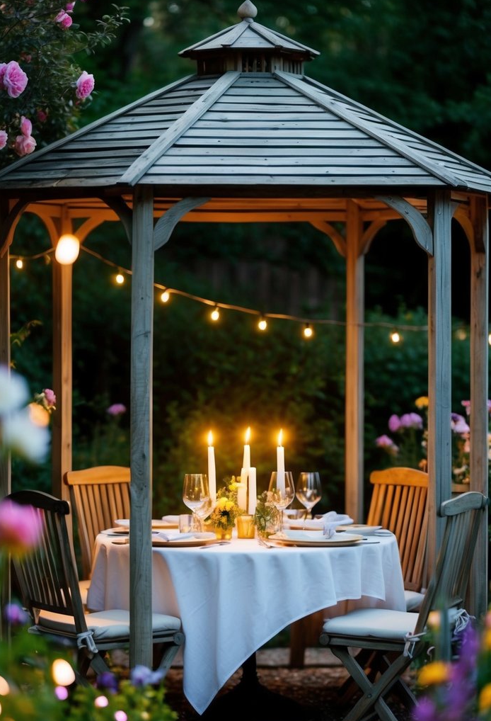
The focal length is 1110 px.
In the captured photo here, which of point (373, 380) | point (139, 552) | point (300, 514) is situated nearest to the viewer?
point (139, 552)

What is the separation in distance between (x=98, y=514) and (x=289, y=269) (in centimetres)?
594

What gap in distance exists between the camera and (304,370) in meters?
9.26

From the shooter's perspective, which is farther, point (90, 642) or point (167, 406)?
point (167, 406)

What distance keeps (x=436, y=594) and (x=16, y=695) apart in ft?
8.96

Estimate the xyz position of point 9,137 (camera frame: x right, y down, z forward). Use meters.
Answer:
(-1.36, -1.28, 6.41)

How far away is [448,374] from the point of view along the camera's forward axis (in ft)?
18.3

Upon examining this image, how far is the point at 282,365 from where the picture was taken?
9.40 metres

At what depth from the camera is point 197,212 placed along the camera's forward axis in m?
7.31

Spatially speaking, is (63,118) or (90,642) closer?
(90,642)

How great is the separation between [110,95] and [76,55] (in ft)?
1.79

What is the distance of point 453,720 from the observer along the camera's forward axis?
304 centimetres

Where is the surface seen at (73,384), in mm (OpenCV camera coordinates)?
(-1589, 220, 10278)

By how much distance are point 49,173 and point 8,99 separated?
62cm

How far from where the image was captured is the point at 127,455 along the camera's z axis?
29.4 feet

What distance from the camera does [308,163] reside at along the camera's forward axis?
5.42 metres

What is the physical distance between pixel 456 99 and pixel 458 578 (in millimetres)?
6918

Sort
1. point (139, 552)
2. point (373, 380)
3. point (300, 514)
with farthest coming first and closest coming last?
point (373, 380)
point (300, 514)
point (139, 552)

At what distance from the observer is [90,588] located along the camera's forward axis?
5.90m

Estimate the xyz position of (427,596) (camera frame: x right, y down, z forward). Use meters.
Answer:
(0.85, 1.10, 5.14)

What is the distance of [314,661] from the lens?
25.6ft

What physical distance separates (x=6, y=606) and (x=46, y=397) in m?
1.34

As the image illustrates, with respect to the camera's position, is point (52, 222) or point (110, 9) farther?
point (110, 9)
